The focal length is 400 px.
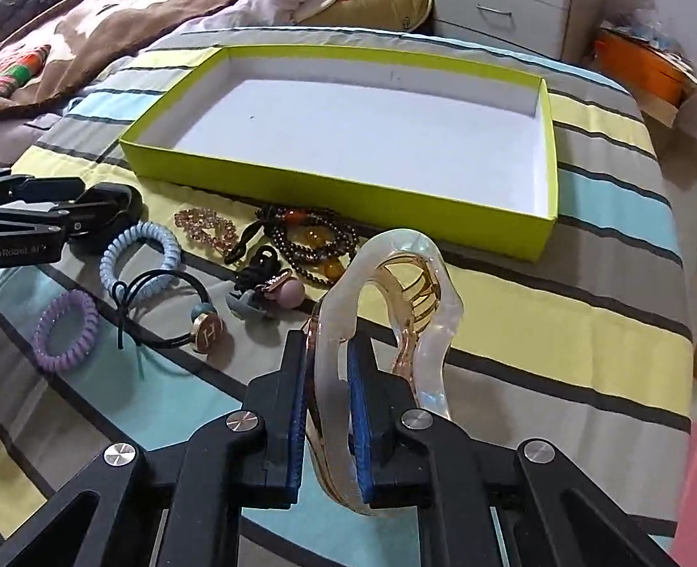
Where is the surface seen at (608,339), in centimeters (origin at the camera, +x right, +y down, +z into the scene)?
(12.8, 3.1, 16.5)

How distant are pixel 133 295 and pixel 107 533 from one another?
168 millimetres

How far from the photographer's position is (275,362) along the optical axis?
177 mm

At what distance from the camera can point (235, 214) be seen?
22.7cm

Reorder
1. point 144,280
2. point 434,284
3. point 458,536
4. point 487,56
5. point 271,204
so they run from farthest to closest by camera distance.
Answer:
point 487,56, point 271,204, point 144,280, point 434,284, point 458,536

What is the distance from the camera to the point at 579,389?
0.507ft

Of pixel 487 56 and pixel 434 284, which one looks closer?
pixel 434 284

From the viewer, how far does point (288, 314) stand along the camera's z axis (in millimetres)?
190

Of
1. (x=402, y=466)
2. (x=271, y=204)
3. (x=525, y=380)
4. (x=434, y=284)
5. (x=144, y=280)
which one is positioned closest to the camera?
(x=402, y=466)

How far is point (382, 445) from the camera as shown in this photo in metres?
0.072

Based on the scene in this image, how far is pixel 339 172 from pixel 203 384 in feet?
0.482

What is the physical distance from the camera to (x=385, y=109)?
27.3 cm

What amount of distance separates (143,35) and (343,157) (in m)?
0.642

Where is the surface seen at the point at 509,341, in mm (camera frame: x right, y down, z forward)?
(74, 28, 172)

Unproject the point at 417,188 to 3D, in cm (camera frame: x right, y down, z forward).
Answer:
(4.1, -5.6, 22.8)

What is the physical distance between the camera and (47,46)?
633 mm

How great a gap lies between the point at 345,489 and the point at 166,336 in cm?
13.1

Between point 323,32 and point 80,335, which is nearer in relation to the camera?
point 80,335

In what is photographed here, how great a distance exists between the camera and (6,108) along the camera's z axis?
43.5 cm

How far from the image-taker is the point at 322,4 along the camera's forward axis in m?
0.743

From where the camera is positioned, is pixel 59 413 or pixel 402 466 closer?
pixel 402 466

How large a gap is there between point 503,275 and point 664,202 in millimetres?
152

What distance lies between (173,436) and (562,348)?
0.183 meters
